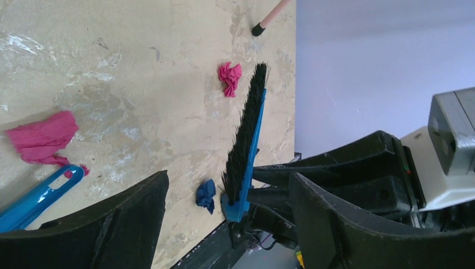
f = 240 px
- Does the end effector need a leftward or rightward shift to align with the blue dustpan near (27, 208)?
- Left.
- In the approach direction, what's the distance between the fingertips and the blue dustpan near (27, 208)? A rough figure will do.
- Approximately 0.01 m.
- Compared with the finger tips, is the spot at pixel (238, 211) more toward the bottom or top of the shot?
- Bottom.
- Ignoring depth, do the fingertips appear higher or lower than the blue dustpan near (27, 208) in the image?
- Higher.
